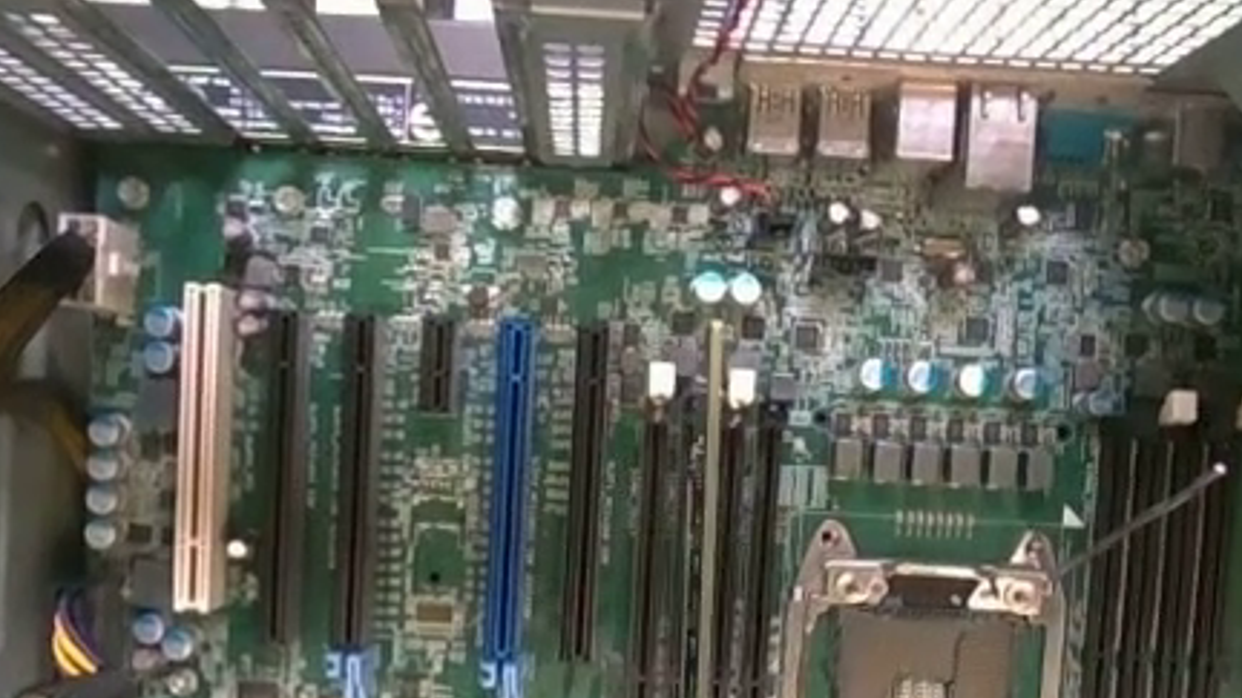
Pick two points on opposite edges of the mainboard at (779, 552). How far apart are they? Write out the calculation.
Actual size ≈ 30.8 cm
Opposite edges: (92, 582), (1240, 533)
Size in pixels = √((1240 − 92)² + (582 − 533)²) = 1149 px
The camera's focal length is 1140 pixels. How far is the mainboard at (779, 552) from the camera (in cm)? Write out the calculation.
Depth = focal length × actual size / size in pixels = 1140 × 30.8 / 1149 = 30.6 cm
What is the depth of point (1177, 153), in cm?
27.9
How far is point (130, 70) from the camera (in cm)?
23.7
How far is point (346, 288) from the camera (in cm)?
30.2
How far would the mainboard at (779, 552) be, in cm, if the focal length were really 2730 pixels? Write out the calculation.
Depth = focal length × actual size / size in pixels = 2730 × 30.8 / 1149 = 73.2 cm
